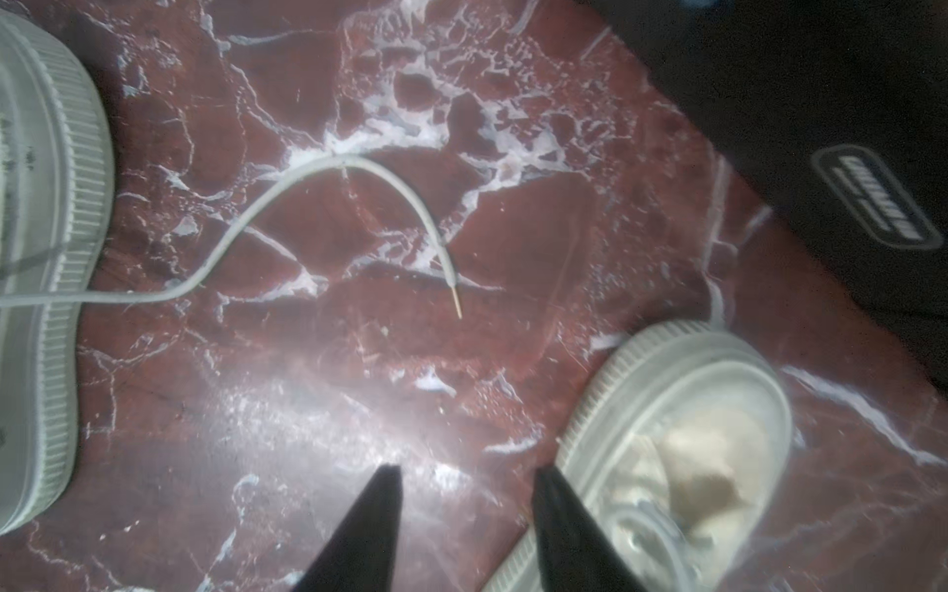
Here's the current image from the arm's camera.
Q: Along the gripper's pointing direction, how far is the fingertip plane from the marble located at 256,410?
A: 8.4 centimetres ahead.
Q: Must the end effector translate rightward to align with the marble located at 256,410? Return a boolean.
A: false
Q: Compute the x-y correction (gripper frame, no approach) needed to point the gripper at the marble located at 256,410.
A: It's 12.6 centimetres left and 6.0 centimetres down in the gripper's frame.
